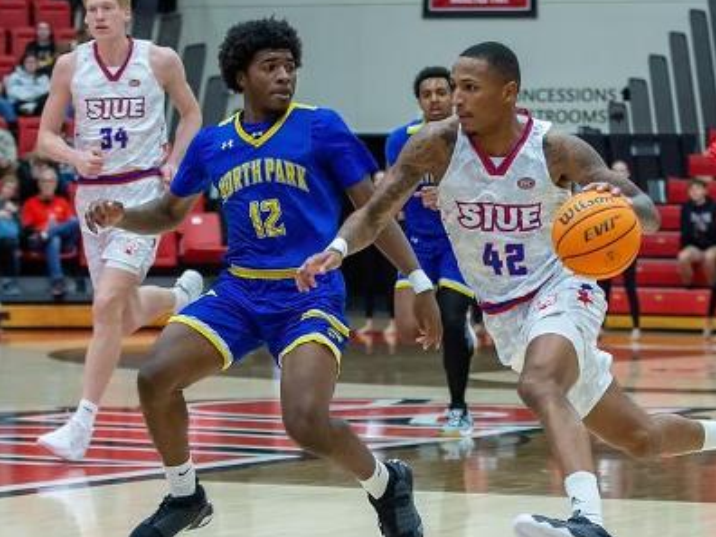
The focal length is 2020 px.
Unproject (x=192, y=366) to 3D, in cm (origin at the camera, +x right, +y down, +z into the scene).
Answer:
(-58, 34, 710)

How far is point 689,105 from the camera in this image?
1081 inches

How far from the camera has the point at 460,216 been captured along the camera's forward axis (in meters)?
7.10

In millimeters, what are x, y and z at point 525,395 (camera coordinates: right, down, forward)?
(556, 421, 6713)

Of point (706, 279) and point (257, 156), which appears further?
point (706, 279)

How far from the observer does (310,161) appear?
726 centimetres

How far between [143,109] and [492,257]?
363cm

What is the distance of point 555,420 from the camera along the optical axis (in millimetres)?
6618

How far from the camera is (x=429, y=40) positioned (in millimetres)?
29587

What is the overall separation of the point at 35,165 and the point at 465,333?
12.1 metres

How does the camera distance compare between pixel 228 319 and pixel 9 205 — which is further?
pixel 9 205

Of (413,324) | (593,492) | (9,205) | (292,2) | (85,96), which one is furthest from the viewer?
(292,2)

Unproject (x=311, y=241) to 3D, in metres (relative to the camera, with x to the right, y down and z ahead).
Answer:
(-0.17, -0.10, 7.29)

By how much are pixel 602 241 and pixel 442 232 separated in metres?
4.99

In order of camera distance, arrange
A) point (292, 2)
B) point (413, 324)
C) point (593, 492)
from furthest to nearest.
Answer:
point (292, 2), point (413, 324), point (593, 492)

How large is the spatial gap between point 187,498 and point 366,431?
4.37 metres

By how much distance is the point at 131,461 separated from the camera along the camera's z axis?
9996 mm

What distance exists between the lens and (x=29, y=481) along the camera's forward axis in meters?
9.18

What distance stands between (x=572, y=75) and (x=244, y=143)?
22.0 metres

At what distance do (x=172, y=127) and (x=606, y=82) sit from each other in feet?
20.4

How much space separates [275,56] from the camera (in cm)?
727

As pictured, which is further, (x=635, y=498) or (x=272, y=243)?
(x=635, y=498)

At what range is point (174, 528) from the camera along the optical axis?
7177 millimetres
